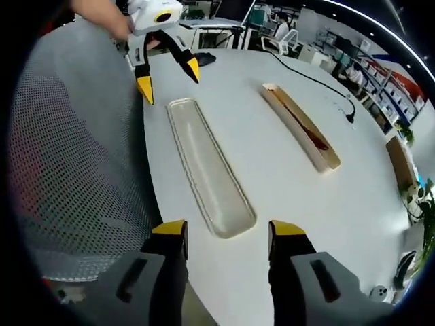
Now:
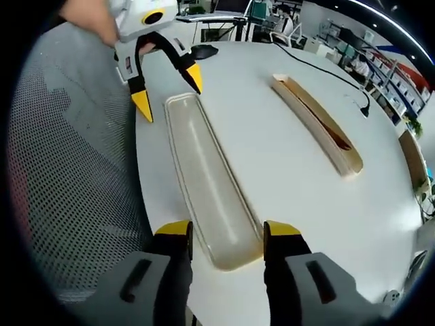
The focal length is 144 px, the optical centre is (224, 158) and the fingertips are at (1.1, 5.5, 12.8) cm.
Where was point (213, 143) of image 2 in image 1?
[211, 142]
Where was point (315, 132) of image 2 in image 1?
[297, 135]
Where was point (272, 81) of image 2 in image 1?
[262, 89]
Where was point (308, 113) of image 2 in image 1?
[291, 119]
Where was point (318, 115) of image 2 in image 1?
[300, 120]
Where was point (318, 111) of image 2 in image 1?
[301, 117]
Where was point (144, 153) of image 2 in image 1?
[152, 148]
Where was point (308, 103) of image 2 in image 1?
[293, 110]
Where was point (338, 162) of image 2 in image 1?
[316, 161]
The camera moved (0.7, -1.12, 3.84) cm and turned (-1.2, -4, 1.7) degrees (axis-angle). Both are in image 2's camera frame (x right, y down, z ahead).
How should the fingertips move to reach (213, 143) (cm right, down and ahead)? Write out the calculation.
In image 1: (211, 142)
Lens distortion: small
Without the rotation = (211, 142) rotated by (1.2, 4, -1.7) degrees = (221, 139)
Disparity in x = 221 - 213 = 8 px, too small to triangulate
Estimated depth ~ 17.4 cm
Right of the camera = (x - centre x) * depth / focal length = (213 - 224) * 17.4 / 144 = -1.3 cm
Down from the camera = (y - centre y) * depth / focal length = (143 - 158) * 17.4 / 144 = -1.8 cm
From the fingertips = (right, down, depth) - fingertips = (-1.3, -1.8, 17.4) - (1.1, 5.5, 12.8) = (-2.4, -7.3, 4.6) cm
Between the fingers? no
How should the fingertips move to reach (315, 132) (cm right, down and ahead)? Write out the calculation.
In image 1: (297, 135)
Lens distortion: too large to triangulate
Estimated depth ~ 19.3 cm
Right of the camera ~ 14.5 cm
Down from the camera ~ -4.2 cm
From the fingertips = (right, down, depth) - fingertips = (14.5, -4.2, 19.3) - (1.1, 5.5, 12.8) = (13.4, -9.7, 6.5) cm
Between the fingers? no
